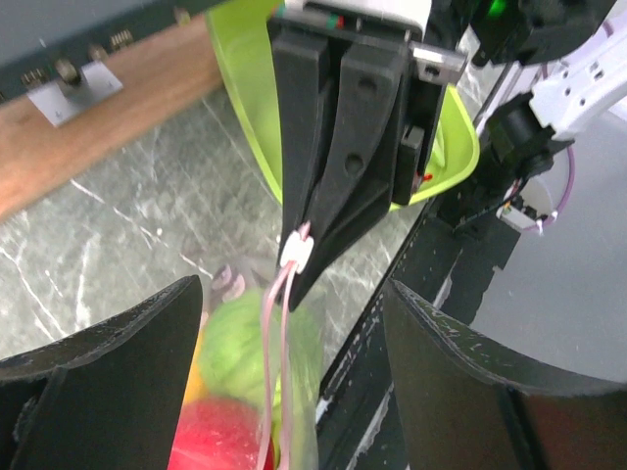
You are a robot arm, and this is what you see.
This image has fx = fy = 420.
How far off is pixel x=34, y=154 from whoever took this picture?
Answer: 499 mm
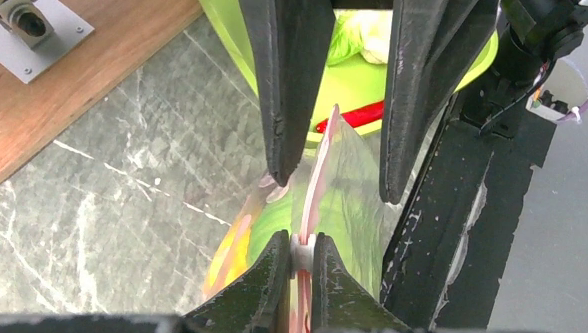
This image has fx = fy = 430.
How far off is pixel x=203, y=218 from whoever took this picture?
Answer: 464 mm
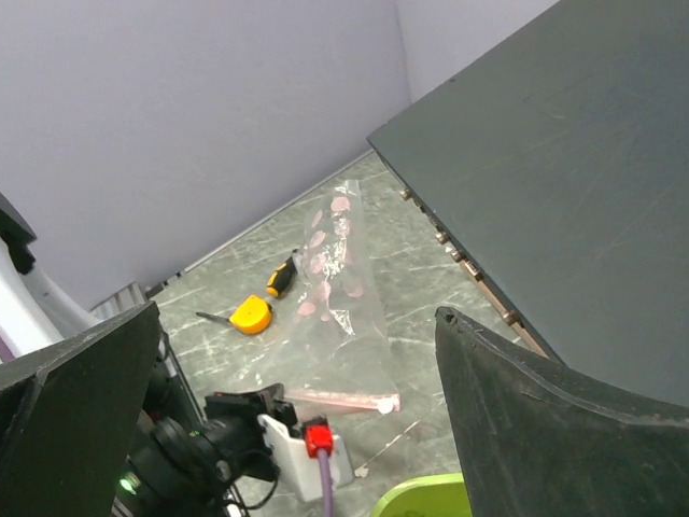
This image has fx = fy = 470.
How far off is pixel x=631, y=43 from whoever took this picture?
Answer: 378 mm
